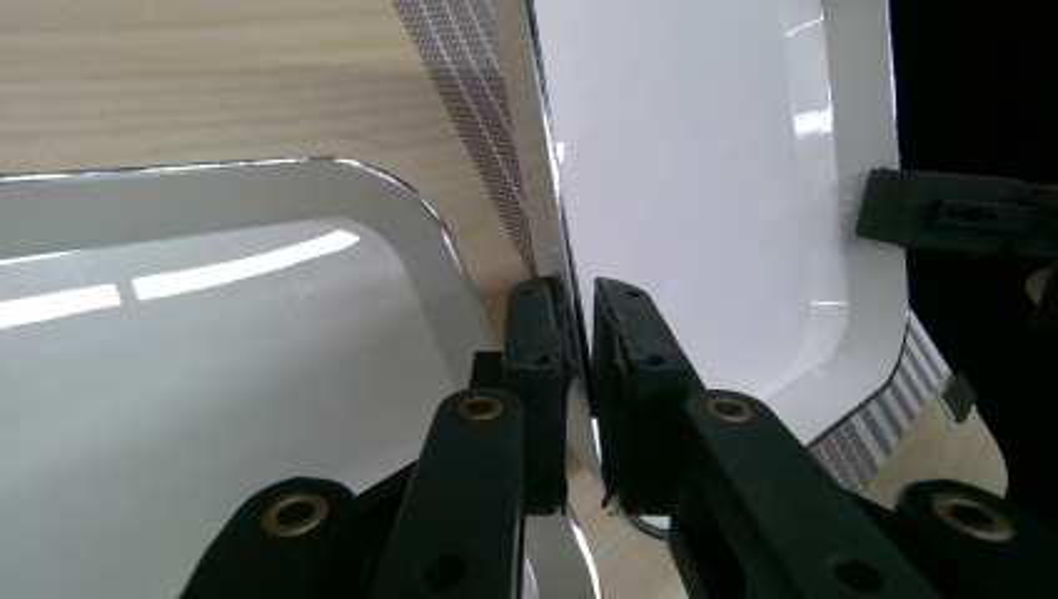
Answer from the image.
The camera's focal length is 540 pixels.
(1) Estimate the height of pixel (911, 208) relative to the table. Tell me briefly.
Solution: Measured up from the table, pixel (911, 208) is at 9.3 centimetres.
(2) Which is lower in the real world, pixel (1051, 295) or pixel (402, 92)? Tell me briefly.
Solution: Of pixel (1051, 295) and pixel (402, 92), pixel (402, 92) is lower.
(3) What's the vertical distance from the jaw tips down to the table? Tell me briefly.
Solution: The tool tip's height over the table is 6.7 centimetres.
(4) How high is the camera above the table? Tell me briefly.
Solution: The lens's height over the table is 15.2 centimetres.
